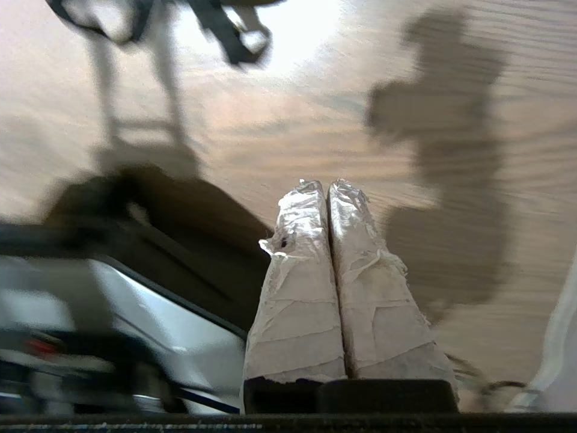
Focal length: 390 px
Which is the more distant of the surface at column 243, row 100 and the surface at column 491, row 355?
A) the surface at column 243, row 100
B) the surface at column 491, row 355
B) the surface at column 491, row 355
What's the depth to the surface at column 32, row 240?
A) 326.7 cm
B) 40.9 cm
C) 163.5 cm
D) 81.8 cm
B) 40.9 cm
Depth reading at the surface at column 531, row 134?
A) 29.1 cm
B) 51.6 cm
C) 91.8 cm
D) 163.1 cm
B) 51.6 cm
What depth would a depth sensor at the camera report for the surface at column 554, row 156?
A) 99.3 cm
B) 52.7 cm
B) 52.7 cm
